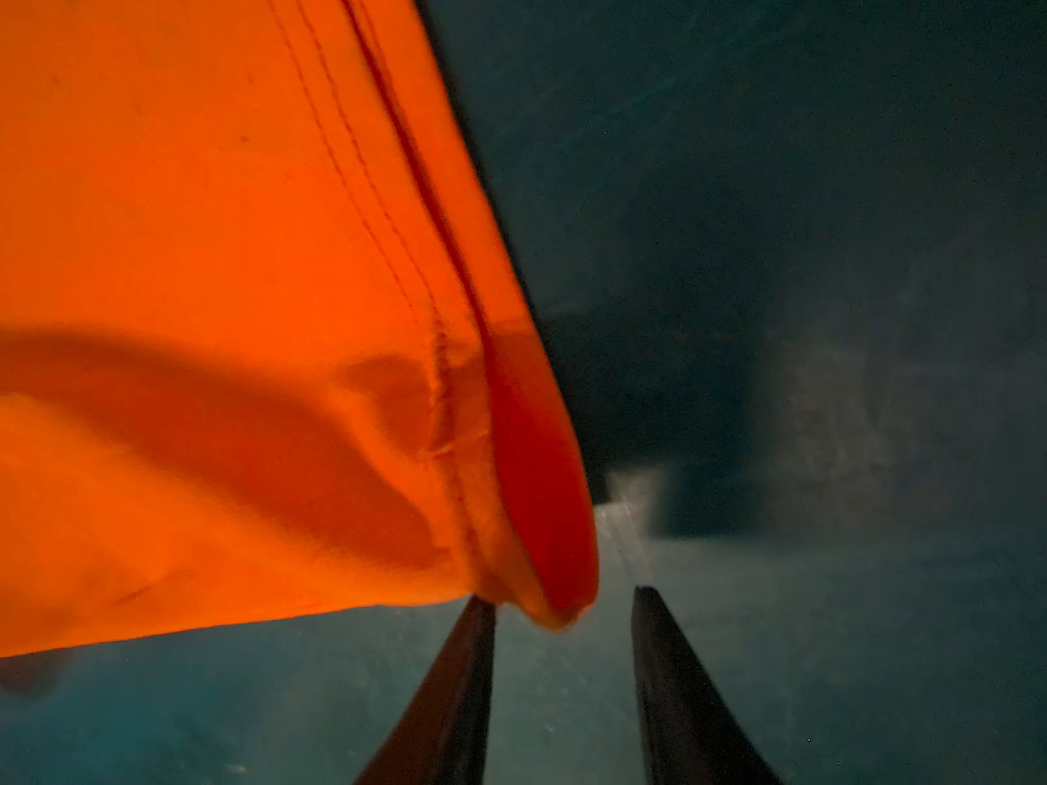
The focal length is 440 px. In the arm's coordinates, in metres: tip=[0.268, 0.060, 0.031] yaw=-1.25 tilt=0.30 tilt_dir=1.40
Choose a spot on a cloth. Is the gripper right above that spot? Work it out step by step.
Cloth: at (246, 418)
Going straight down, the gripper lands at: (551, 619)
Gap right in the picture ≈ -0.083 m
Gap up in the picture ≈ 0.031 m
Picture right, in the arm's axes = (cos(yaw), sin(yaw)) = (cos(-1.25), sin(-1.25)) = (0.315, -0.949)
Picture up, in the arm's axes = (-sin(yaw), cos(yaw)) = (0.949, 0.315)
Move = gap right · picture right + gap up · picture up = -0.083 · (0.315, -0.949) + 0.031 · (0.949, 0.315) = (0.003, 0.089) m
Goal = tip + move = (0.268, 0.060) + (0.003, 0.089) = (0.271, 0.149) m
Length of the move = √(0.003² + 0.089²) = 0.089 m
Lined up (within 0.02 m)? 0.089 ≥ 0.02, so no
